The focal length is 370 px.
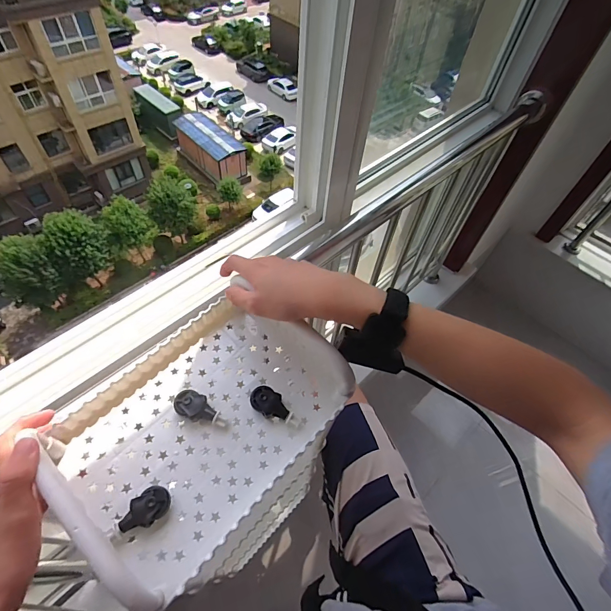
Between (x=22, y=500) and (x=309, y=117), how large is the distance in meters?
0.60

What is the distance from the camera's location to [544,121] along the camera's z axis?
40.80 inches

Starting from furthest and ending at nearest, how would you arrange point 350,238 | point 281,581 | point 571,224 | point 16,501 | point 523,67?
point 571,224
point 281,581
point 523,67
point 350,238
point 16,501

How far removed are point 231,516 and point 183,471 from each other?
6.7 cm

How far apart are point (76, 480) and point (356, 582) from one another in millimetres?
396

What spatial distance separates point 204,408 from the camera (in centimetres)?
40.7

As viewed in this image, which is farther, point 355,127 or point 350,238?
point 350,238

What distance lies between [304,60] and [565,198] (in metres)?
1.57

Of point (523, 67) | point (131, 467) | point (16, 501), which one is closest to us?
point (16, 501)

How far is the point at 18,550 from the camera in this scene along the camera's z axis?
26.8cm

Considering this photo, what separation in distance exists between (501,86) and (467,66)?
0.14m

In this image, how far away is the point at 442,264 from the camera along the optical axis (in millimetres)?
1489

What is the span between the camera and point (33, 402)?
0.50 meters

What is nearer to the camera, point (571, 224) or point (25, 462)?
point (25, 462)

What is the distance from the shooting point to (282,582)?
1.28 m

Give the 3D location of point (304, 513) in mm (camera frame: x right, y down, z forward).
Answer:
(-5, 770, 1363)

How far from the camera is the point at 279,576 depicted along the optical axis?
1.29 meters

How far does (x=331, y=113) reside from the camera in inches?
21.27

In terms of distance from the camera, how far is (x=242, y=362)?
45.0 cm

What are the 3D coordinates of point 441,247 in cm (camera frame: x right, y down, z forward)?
(50.2, -21.4, 136.0)

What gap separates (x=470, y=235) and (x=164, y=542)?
1414 mm

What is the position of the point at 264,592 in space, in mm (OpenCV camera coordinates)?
(-141, 982, 1261)

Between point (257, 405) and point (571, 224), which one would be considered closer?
point (257, 405)
